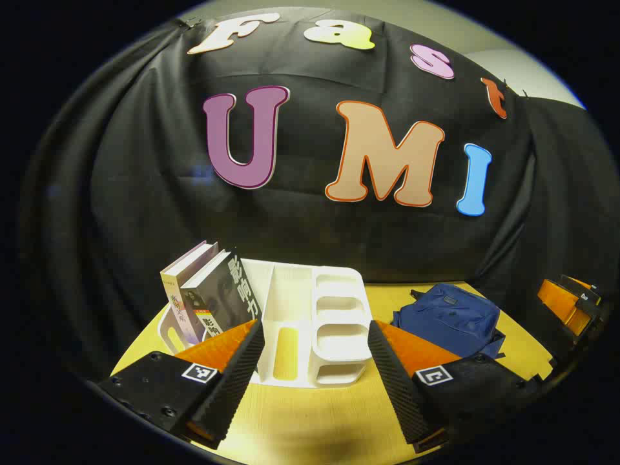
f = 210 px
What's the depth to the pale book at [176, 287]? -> Approx. 23.1 cm
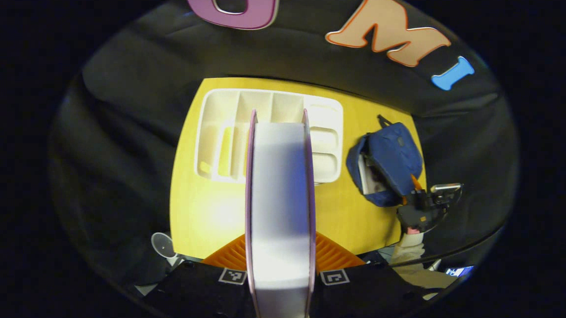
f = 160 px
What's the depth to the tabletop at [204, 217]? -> Approx. 42.5 cm
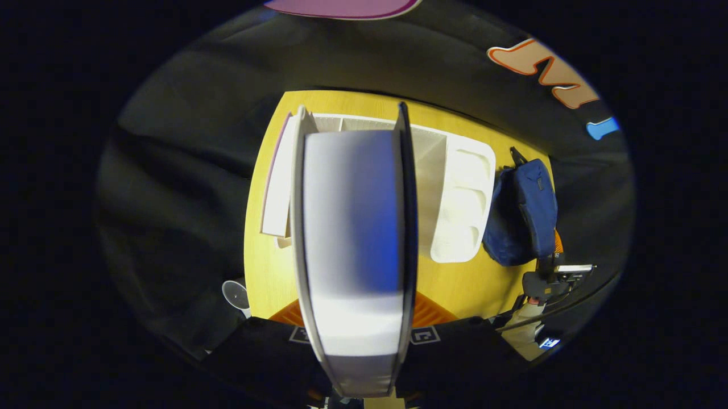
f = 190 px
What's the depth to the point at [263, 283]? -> Approx. 38.8 cm
